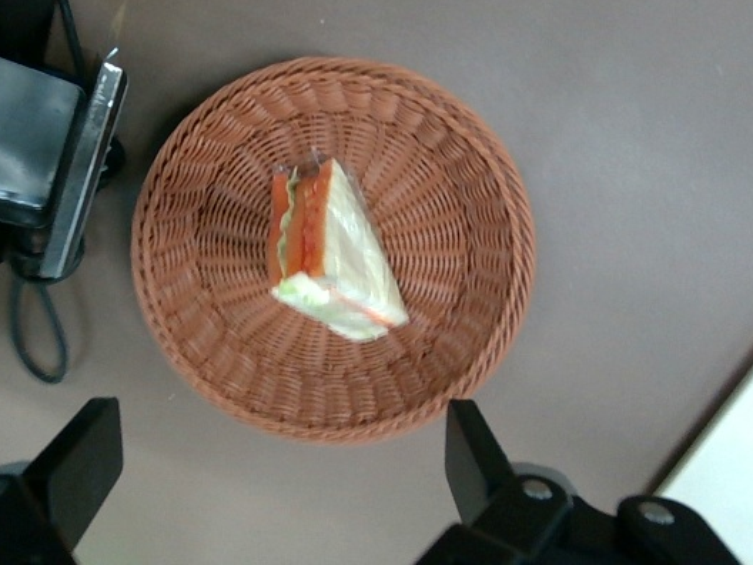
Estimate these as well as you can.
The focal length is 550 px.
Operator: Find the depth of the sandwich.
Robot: The camera is 336 millimetres from the sandwich.
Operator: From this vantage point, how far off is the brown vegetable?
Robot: I can't find the brown vegetable in this picture.
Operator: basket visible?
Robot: yes
